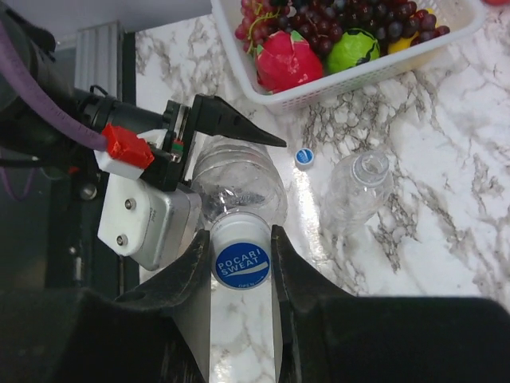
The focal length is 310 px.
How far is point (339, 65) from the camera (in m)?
0.47
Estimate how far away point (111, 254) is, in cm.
50.3
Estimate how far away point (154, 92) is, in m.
0.59
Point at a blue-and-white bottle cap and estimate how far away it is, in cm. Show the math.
Pixel: (241, 264)
Edges: (240, 212), (240, 289)
Size in pixels = 289 - 212 = 77 px
Actual size ≈ 3.3 cm
Depth = focal length * actual size / size in pixels = 310 * 3.3 / 77 = 13.3 cm
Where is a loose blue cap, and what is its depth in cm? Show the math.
Pixel: (304, 157)
Edges: (304, 148), (304, 170)
Size in pixels = 170 - 148 = 22 px
Actual size ≈ 3.4 cm
Depth = focal length * actual size / size in pixels = 310 * 3.4 / 22 = 47.9 cm
